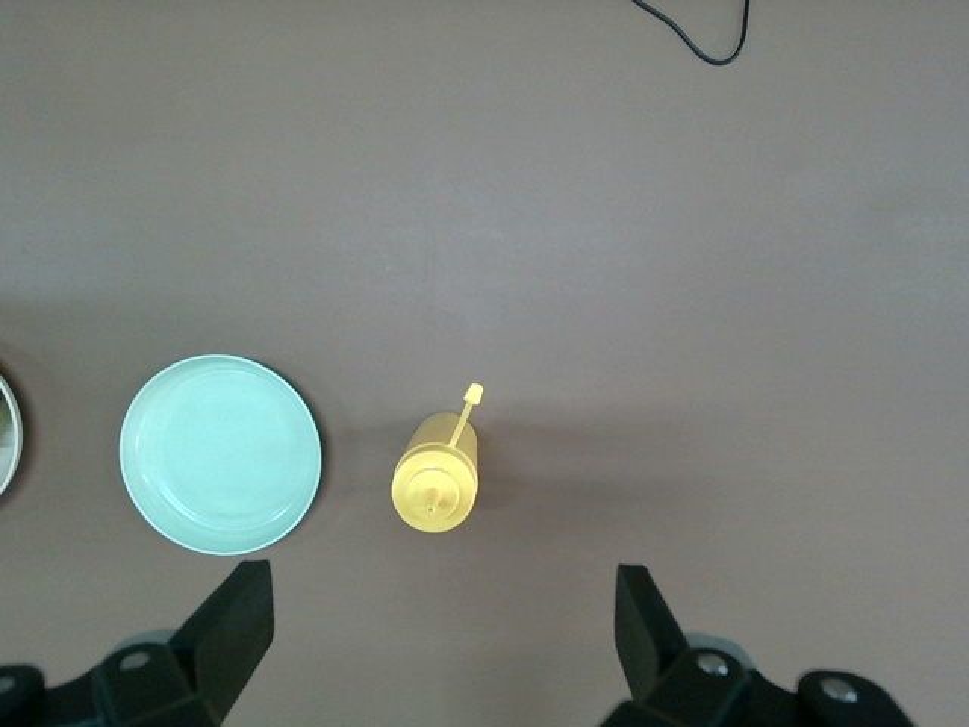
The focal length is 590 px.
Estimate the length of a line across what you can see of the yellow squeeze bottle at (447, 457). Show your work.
Physical size ≈ 5.6 cm
Edge pixels: (403, 455), (475, 459)
Size in pixels = √((475 − 403)² + (459 − 455)²) = 72 px
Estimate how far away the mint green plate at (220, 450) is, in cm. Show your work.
Physical size ≈ 19.7 cm
Edge pixels: (188, 360), (252, 551)
Size in pixels = √((252 − 188)² + (551 − 360)²) = 201 px
Distance = focal length × physical size / size in pixels = 590 × 19.7 / 201 = 57.8 cm
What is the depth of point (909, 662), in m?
0.60
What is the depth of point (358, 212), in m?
0.57
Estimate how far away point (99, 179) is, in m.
0.57
